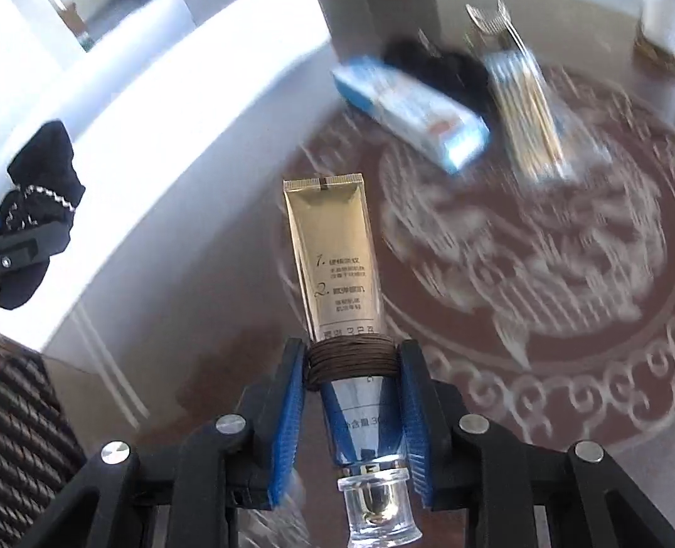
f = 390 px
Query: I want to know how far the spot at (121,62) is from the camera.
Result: Roughly 478 mm from the viewpoint.
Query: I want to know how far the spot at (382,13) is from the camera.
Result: Roughly 406 mm from the viewpoint.
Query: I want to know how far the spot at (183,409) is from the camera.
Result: Roughly 246 mm from the viewpoint.
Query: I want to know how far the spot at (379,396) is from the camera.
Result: Roughly 112 mm from the viewpoint.
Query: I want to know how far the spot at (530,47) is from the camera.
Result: Roughly 309 mm from the viewpoint.
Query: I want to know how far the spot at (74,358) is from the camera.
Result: Roughly 302 mm from the viewpoint.
